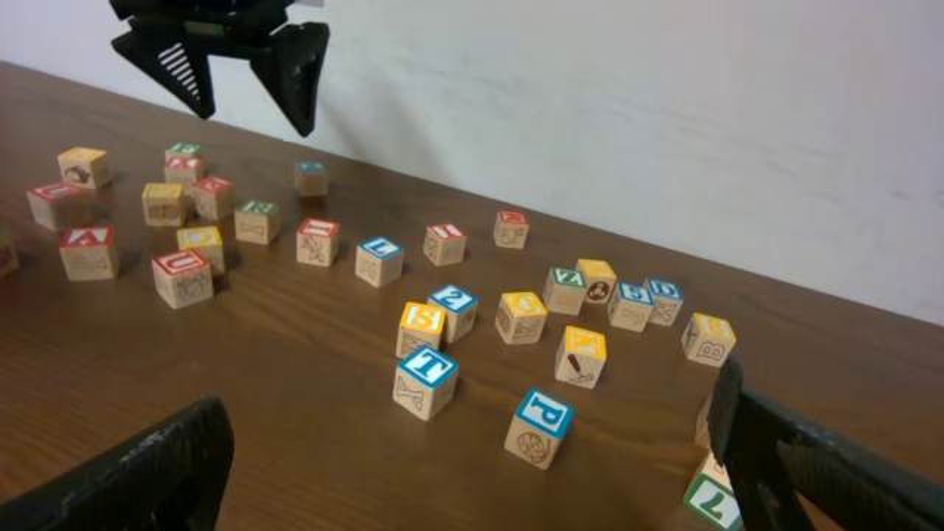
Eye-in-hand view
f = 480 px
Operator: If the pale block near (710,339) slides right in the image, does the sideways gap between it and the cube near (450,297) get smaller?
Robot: no
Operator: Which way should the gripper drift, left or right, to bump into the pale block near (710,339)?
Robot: right
